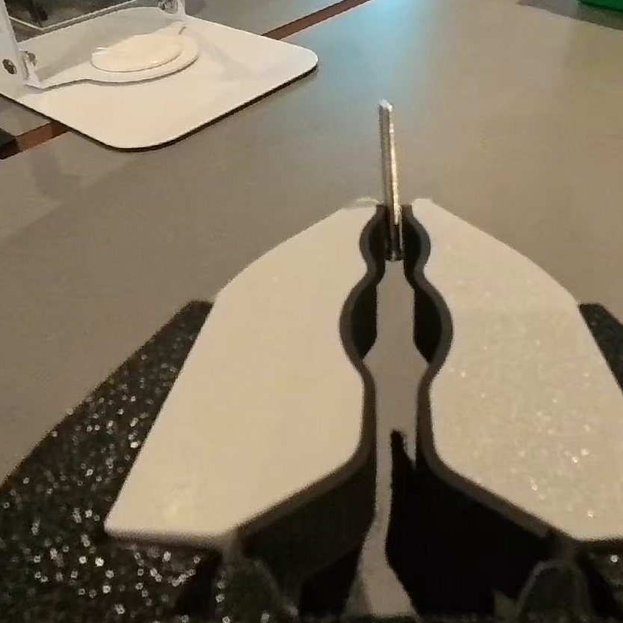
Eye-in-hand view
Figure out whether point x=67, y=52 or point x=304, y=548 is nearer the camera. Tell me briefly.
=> Closer: point x=304, y=548
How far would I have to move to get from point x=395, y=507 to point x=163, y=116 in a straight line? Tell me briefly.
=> ~11.4 in
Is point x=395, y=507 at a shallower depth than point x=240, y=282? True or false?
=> false
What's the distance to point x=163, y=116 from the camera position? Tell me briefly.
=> Somewhere near 15.0 in.
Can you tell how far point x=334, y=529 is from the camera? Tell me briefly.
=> Around 2.9 in.
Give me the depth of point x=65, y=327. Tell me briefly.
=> Looks like 10.3 in.
